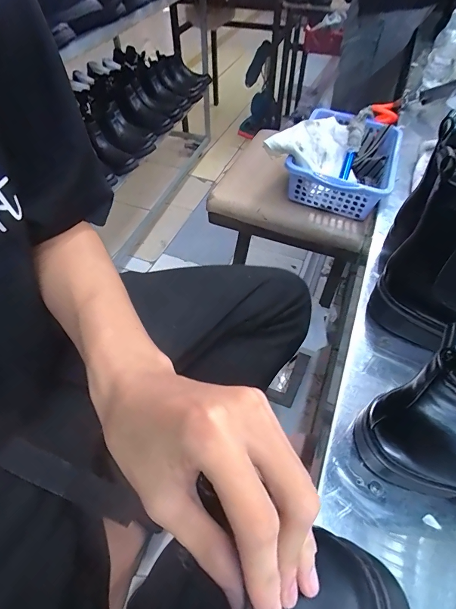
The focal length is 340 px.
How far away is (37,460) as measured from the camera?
0.268 m

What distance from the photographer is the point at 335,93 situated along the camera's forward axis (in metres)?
1.168

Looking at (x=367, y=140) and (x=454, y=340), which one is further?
(x=367, y=140)

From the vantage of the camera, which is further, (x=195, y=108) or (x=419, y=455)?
(x=195, y=108)

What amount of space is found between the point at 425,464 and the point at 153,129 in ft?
4.433

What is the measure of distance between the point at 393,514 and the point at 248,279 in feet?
0.935

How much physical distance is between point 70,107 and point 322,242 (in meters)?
0.421

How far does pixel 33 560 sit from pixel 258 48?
6.802ft

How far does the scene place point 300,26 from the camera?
1739 mm

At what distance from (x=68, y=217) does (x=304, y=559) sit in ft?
0.898

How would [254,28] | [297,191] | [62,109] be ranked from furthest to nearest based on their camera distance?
1. [254,28]
2. [297,191]
3. [62,109]

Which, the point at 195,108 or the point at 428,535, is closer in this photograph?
the point at 428,535

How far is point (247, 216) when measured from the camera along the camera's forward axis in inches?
22.96

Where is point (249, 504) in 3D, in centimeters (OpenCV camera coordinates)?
(0.8, 7.4, 12.5)

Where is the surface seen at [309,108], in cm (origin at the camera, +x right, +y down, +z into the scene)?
(42.9, -103.5, 178.1)

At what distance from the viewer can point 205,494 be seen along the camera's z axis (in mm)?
154

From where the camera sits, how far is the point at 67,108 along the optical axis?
23.2 centimetres

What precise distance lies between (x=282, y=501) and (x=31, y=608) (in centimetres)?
22.5

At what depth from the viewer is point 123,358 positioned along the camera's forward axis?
200 millimetres

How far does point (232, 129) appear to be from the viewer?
201.5 cm

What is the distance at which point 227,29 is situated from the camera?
1.931 metres

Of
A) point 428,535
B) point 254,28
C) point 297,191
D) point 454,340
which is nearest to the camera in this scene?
point 454,340

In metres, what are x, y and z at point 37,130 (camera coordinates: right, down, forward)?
(-0.124, -0.113, 0.219)
